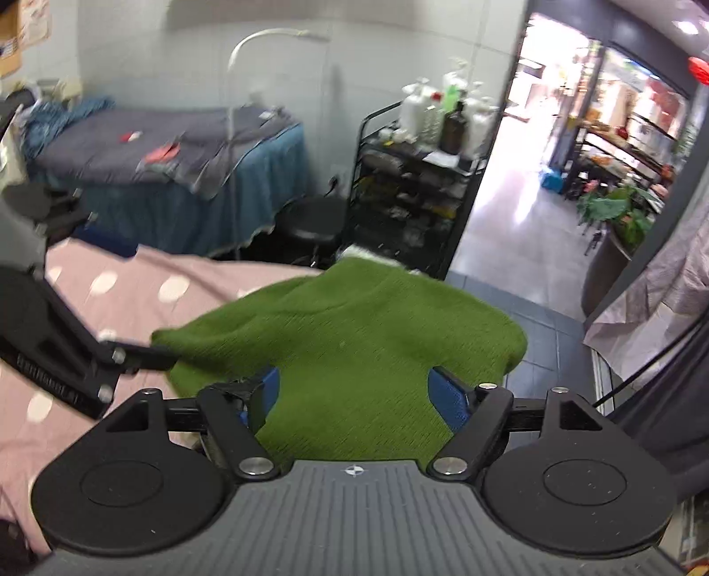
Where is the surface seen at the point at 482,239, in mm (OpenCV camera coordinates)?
(845, -376, 2132)

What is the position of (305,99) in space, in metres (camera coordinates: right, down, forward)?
(-0.227, -0.840, 1.232)

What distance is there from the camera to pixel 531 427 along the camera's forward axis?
8.1 cm

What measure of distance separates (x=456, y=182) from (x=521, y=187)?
8.903 ft

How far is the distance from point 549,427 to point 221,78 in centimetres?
176.0

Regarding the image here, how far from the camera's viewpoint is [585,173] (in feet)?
9.876

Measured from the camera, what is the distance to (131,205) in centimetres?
97.4

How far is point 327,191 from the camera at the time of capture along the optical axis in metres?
1.469

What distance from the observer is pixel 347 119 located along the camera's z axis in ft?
4.101

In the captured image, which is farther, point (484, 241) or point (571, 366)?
point (484, 241)

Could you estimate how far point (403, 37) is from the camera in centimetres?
93.8

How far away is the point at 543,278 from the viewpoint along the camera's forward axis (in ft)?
6.345

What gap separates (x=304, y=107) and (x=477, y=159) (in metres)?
0.855

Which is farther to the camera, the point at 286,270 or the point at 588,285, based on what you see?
the point at 588,285

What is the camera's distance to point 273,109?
1116 mm

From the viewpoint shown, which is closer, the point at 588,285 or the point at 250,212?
the point at 250,212

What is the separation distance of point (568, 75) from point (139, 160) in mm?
4249
